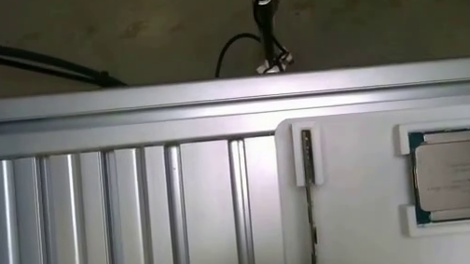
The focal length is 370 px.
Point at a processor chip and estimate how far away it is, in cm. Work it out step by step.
Position in the image: (451, 178)
Edge pixels: (447, 130), (456, 220)
Apparent size = √((456 − 447)² + (220 − 130)²) = 90 px
Actual size ≈ 5.1 cm
Depth = focal length × actual size ÷ apparent size = 370 × 5.1 ÷ 90 = 21.0 cm
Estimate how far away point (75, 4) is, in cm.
109.4
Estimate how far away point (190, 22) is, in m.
1.087
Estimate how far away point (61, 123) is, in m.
0.228
